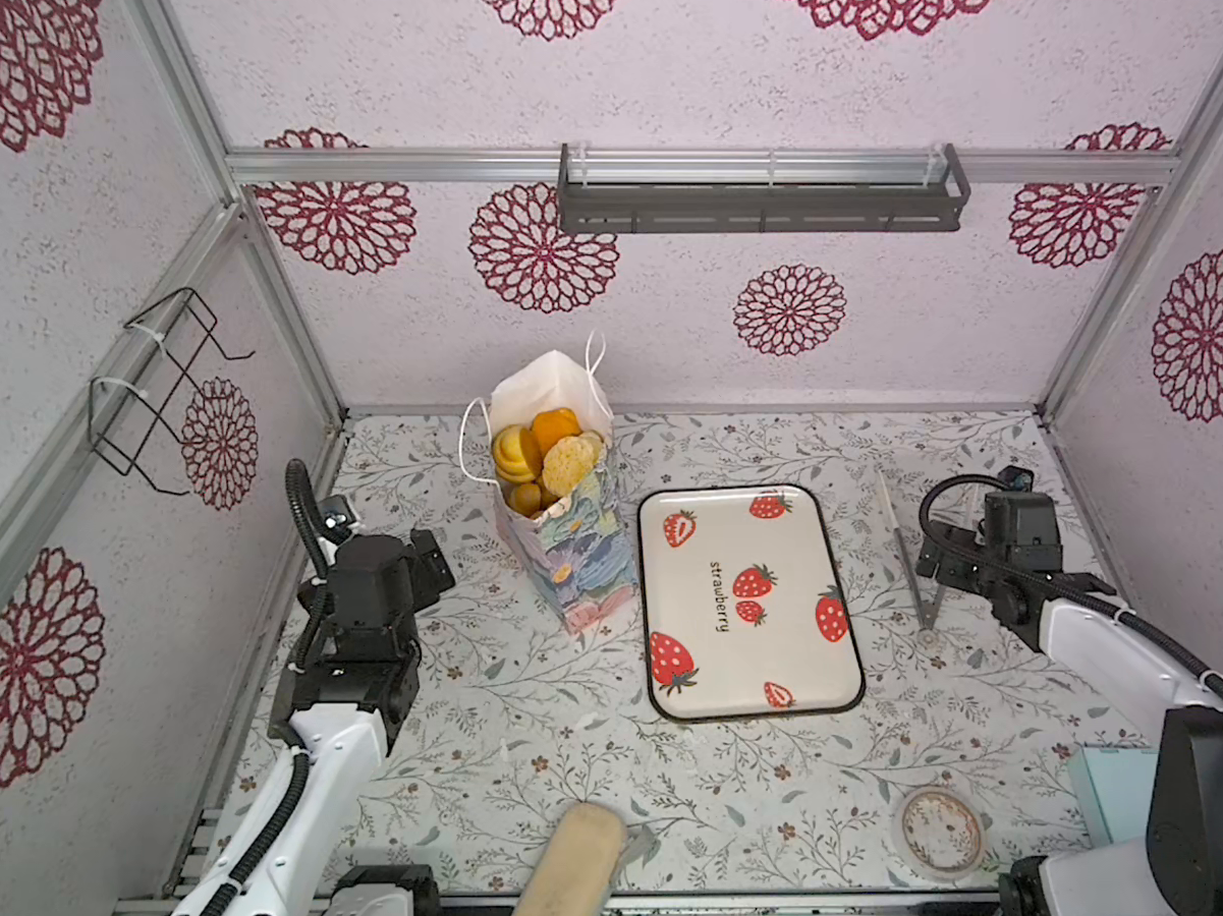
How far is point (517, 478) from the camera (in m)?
0.937
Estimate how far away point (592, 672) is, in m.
0.954
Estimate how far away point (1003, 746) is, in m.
0.891
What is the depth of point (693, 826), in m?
0.837
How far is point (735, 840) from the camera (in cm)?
82.8
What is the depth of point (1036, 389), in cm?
126.4
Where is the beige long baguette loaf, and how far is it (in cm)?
(579, 852), 79.2 cm
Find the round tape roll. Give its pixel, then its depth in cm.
(939, 834), 83.2 cm
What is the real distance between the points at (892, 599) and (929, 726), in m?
0.175
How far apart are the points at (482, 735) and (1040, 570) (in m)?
0.639
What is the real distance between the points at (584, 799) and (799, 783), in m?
0.247
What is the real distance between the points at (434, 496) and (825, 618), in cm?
59.4
